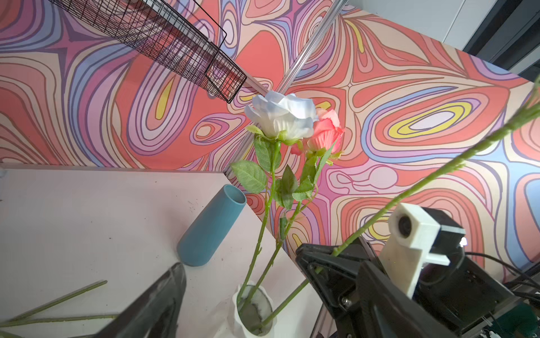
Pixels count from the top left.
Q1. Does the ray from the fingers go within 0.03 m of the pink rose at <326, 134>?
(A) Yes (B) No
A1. B

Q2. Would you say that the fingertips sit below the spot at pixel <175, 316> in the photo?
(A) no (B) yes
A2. A

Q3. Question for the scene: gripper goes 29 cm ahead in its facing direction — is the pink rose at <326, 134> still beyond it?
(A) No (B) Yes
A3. A

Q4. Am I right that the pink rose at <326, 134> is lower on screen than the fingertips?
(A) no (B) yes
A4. A

